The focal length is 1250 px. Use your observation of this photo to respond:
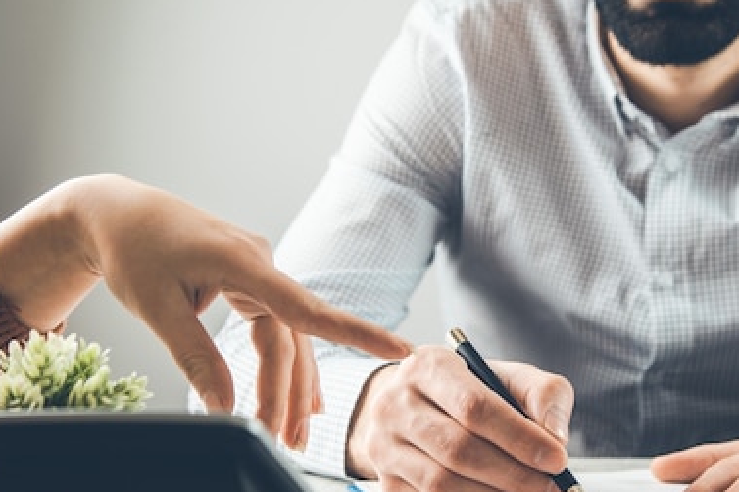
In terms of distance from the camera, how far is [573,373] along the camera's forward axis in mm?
1681

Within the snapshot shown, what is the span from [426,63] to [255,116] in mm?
492

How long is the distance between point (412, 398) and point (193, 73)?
4.28 feet

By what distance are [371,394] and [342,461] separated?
84 millimetres

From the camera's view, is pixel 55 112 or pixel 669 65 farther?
pixel 55 112

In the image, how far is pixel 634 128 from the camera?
1.66 m

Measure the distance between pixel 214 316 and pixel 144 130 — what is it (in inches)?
13.5

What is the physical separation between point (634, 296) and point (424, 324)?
64cm

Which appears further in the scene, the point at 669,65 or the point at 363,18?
the point at 363,18

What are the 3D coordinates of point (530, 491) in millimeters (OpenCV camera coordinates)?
(113, 173, 872)

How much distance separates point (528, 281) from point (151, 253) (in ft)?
3.13

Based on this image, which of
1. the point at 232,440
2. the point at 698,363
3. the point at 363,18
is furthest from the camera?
the point at 363,18

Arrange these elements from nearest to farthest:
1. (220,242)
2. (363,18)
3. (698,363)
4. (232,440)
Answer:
(232,440)
(220,242)
(698,363)
(363,18)

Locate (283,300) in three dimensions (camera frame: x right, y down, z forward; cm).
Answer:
(-5, 3, 77)

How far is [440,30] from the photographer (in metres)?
1.78

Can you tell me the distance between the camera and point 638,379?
5.35 ft

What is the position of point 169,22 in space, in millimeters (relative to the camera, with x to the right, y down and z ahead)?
(-341, -382, 2194)

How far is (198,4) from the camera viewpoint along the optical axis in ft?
7.16

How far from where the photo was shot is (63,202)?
2.96 ft

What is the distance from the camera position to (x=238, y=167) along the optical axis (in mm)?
2172

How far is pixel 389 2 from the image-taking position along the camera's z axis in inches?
85.2

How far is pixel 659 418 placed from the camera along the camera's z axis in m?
1.64
